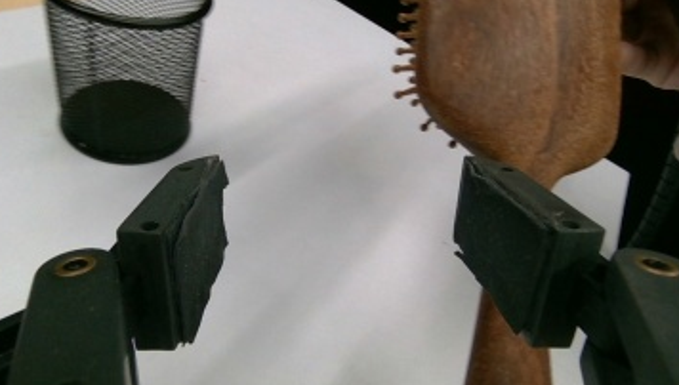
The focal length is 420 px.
The range from the camera to the spot at pixel [332, 187] is 11.9 in.
The depth at the spot at pixel [71, 222] is 8.4 in.
Looking through the camera, the spot at pixel [611, 201] is about 16.7 in away.
